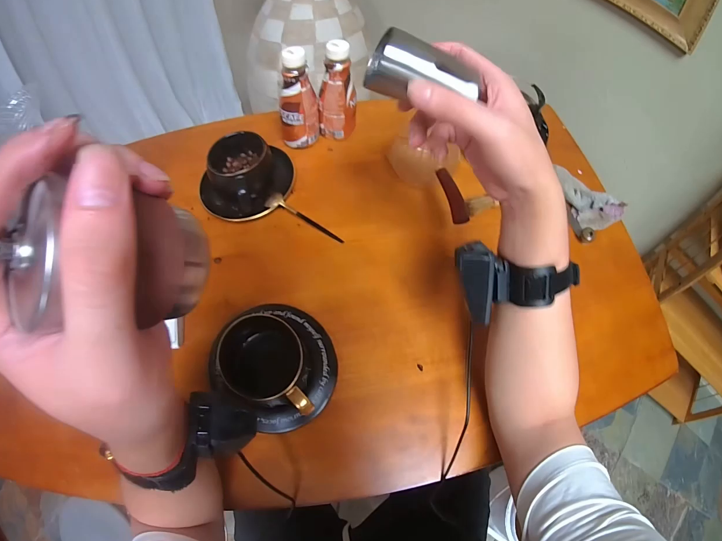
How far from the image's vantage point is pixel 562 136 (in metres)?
0.586

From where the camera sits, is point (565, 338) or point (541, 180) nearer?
point (541, 180)

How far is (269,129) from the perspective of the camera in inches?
22.10

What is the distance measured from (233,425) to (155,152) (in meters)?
0.516

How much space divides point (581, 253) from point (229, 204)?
0.525 meters

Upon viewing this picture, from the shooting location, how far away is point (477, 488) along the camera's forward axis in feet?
1.536

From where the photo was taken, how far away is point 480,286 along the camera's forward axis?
0.286 metres

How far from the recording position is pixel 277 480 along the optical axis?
327mm

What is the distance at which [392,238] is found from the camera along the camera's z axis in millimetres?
477

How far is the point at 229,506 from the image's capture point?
0.317 metres

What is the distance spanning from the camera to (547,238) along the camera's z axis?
0.826 ft

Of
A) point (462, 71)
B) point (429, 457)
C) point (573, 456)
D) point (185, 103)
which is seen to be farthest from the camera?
point (185, 103)

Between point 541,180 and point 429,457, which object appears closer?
point 541,180

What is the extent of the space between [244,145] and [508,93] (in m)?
0.409

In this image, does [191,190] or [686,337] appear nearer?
[191,190]

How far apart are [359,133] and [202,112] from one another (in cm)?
116.9

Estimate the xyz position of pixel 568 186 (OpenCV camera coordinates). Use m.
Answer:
(0.340, -0.138, 0.506)

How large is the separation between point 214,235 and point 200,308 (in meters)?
0.101

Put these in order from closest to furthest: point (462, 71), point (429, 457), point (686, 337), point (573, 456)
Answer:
point (462, 71) → point (573, 456) → point (429, 457) → point (686, 337)

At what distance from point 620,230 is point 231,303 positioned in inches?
24.20

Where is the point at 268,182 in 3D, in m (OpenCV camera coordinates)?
(-0.130, -0.123, 0.480)

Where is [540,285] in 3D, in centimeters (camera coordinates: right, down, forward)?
(14.3, 1.3, 26.1)

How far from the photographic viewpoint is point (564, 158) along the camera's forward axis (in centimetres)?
56.1
